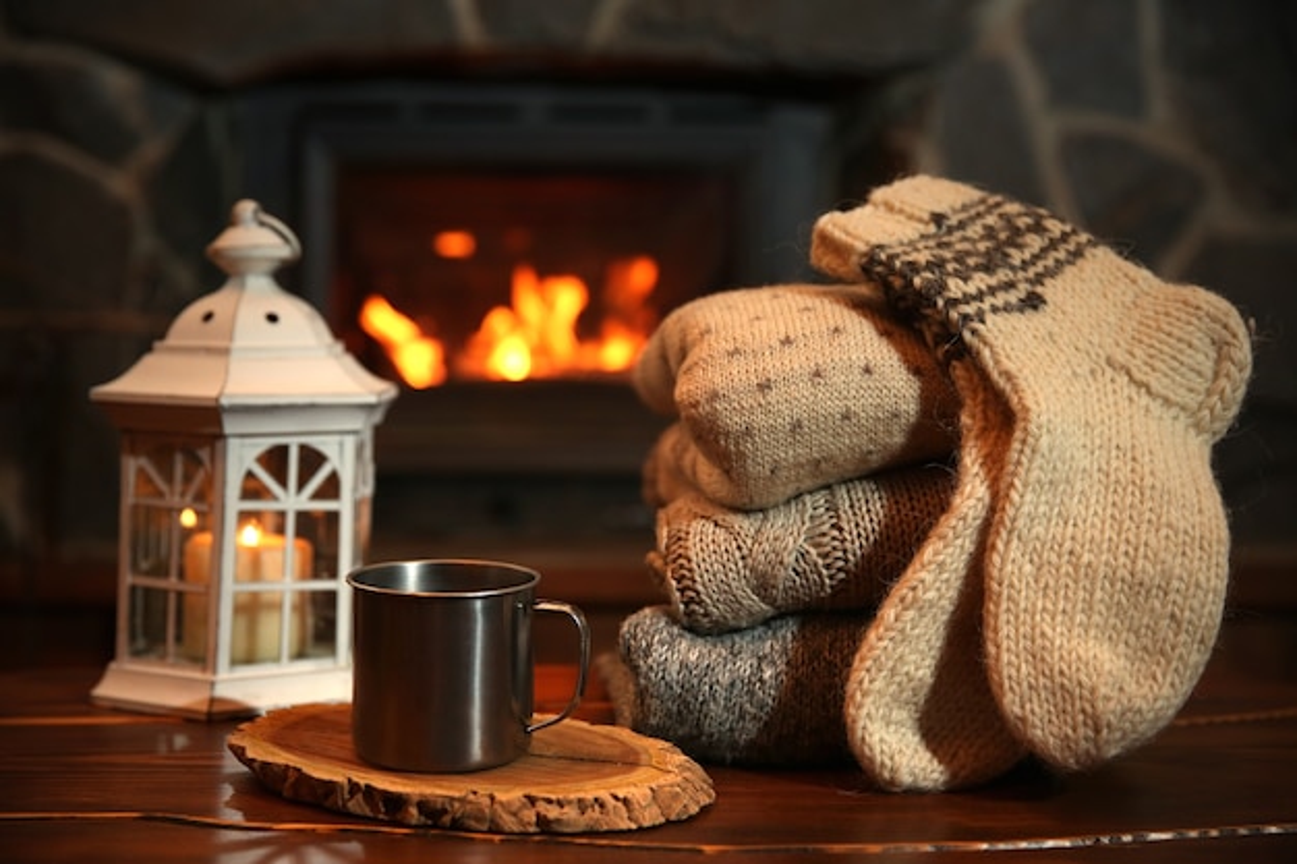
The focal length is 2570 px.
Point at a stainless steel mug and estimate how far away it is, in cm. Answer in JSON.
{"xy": [448, 664], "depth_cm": 107.5}
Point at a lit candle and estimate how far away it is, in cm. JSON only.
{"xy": [245, 601], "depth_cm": 124.1}
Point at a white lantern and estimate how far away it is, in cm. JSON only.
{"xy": [241, 496], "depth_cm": 123.1}
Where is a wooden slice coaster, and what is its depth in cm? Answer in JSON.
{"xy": [481, 800], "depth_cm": 103.5}
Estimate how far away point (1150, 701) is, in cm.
106.8
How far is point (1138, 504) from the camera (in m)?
1.07
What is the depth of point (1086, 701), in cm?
106.2
